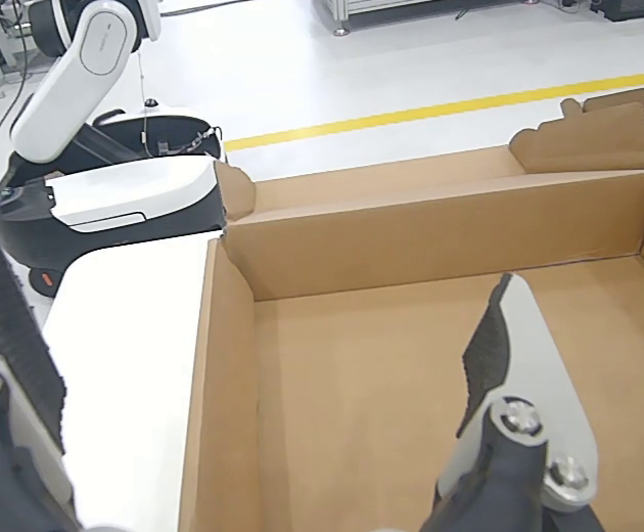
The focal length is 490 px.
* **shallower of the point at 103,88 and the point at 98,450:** The point at 98,450
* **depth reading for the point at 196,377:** 24.7 cm
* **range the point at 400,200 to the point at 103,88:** 112.5 cm
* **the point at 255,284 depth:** 37.6 cm
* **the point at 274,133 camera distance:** 215.0 cm
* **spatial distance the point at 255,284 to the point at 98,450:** 16.1 cm
